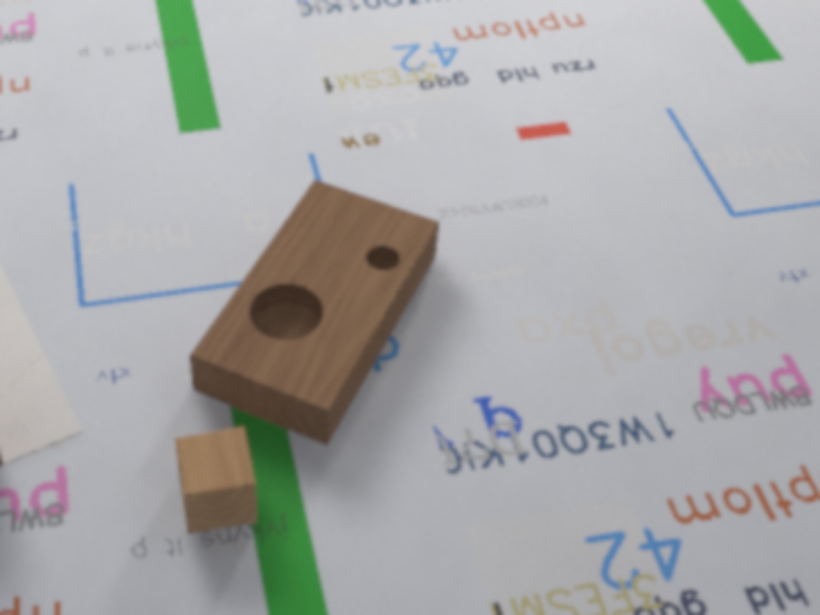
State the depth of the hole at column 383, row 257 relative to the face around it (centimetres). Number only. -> 0.9
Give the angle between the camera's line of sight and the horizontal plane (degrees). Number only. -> 49
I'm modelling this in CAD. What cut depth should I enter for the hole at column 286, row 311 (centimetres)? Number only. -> 1.3
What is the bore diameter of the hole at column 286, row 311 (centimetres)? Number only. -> 3.2
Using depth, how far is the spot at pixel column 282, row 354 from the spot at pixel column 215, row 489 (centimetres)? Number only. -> 7.1
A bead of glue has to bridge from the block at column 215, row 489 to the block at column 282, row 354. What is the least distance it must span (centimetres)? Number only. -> 2.3
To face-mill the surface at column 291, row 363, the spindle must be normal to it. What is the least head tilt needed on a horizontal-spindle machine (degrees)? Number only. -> 90
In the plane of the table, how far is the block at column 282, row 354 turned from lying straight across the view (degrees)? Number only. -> 67
